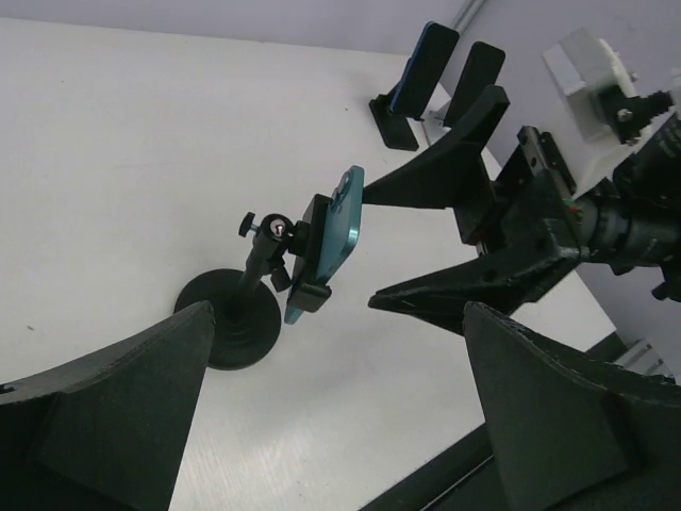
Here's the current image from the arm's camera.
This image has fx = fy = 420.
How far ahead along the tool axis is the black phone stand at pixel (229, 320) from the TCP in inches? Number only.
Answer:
5.6
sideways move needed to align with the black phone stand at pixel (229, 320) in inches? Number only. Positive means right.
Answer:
-4.6
